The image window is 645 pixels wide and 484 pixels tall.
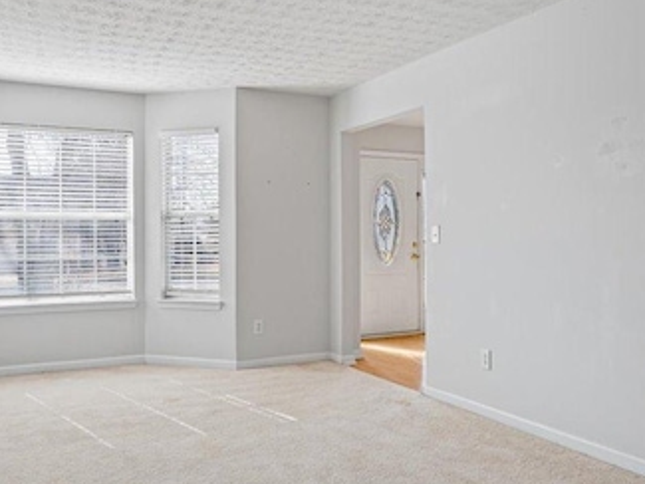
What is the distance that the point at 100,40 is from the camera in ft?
14.6

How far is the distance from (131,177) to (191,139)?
2.10 feet

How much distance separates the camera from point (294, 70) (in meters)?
5.36

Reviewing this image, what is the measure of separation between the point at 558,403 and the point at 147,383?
10.3ft

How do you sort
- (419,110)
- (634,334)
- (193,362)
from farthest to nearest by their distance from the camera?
(193,362) > (419,110) > (634,334)

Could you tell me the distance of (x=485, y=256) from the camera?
442 centimetres

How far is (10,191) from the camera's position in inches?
231

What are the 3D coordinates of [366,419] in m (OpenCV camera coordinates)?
(0.28, 1.12, 4.42)

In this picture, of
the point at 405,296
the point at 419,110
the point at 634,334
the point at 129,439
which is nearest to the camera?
the point at 634,334

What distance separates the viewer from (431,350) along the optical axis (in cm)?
499

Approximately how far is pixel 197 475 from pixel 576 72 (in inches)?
113

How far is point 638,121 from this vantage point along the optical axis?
11.0 ft

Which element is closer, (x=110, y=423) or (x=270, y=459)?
(x=270, y=459)

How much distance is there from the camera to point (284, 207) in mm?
6218

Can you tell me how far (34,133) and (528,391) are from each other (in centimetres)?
448

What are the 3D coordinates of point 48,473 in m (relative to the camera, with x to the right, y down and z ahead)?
(-1.36, 1.15, 3.49)

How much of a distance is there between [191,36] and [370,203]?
384cm

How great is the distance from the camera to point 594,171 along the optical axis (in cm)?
360

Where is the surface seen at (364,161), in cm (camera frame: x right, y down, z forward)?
(47, -91, 779)

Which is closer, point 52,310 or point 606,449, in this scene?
point 606,449

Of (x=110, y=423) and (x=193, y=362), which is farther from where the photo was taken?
(x=193, y=362)

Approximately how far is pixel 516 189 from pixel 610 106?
2.62 ft

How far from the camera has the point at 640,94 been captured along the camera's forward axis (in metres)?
3.34
